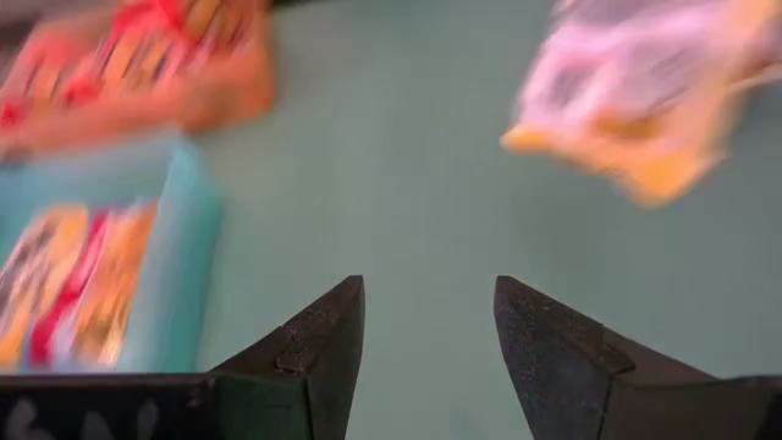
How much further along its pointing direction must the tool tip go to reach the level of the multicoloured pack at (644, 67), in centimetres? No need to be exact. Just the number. 5
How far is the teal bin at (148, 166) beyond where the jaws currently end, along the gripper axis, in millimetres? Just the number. 208
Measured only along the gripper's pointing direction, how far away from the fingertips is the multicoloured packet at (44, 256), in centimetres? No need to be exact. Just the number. 16
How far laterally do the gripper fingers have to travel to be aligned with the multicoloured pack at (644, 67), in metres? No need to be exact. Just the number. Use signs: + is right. +0.08
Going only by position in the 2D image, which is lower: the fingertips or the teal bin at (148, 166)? the fingertips
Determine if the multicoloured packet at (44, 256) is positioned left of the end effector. yes
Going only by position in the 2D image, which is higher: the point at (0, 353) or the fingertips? the fingertips
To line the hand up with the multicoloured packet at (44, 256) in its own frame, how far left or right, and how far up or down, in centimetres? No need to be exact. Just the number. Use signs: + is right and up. -26, -6
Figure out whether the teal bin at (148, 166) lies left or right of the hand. left
